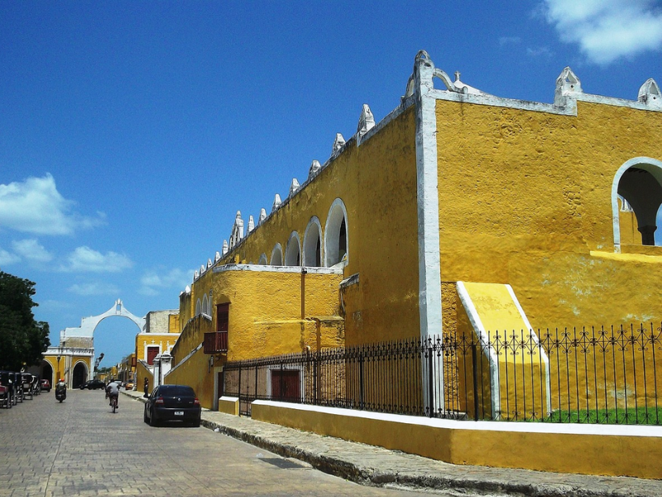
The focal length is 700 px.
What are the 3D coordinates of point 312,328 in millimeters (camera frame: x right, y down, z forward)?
(-567, 2433, 21281)

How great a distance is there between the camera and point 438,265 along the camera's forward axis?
47.0 feet

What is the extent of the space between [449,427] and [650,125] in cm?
1097

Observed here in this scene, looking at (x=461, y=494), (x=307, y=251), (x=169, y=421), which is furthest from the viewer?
(x=307, y=251)

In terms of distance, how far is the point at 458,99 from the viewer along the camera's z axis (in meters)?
15.2

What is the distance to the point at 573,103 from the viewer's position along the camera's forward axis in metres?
16.0

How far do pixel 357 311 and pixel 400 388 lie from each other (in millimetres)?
5910

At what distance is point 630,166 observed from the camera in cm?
1617

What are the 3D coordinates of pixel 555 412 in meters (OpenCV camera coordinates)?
(4.08, 2.97, 12.68)

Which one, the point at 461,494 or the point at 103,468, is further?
the point at 103,468

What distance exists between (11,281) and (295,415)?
3818 cm

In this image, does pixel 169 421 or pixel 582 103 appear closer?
pixel 582 103

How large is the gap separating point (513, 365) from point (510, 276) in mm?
3346

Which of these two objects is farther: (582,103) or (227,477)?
(582,103)

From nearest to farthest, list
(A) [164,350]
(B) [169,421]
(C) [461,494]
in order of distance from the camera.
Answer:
(C) [461,494] → (B) [169,421] → (A) [164,350]

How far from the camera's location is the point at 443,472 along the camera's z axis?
8.49 m

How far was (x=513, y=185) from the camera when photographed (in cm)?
1523

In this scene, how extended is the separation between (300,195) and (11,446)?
14987 millimetres

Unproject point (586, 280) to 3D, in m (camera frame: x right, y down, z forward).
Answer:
(5.49, 0.68, 15.02)

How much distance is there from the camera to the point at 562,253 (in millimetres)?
15133

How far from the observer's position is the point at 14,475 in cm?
921

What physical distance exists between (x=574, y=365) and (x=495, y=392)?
11.1 feet

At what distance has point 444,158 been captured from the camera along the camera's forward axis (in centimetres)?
1488
